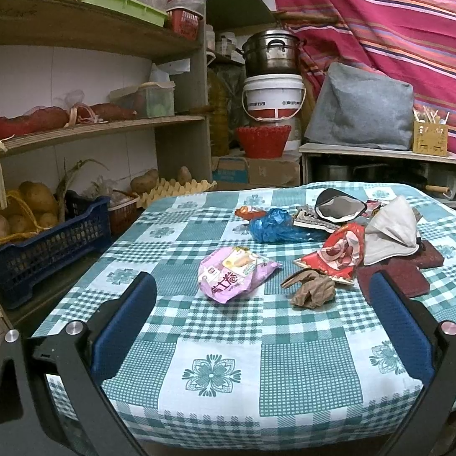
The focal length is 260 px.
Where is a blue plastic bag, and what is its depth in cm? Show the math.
Pixel: (275, 226)
Endpoints: (287, 210), (288, 243)
Size in pixels = sqrt((288 - 287)^2 + (243 - 210)^2) = 33 px
True size ≈ 5.4 cm
Depth = focal length * true size / size in pixels = 260 * 5.4 / 33 = 42.5 cm
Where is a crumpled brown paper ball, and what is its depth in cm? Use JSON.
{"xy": [314, 288], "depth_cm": 24.2}
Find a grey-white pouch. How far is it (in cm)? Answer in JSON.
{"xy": [390, 231], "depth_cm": 32.3}
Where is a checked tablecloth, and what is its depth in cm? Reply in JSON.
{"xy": [220, 333], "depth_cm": 22.9}
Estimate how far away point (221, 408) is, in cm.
14.8
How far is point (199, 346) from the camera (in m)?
0.207
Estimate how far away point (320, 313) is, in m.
0.248
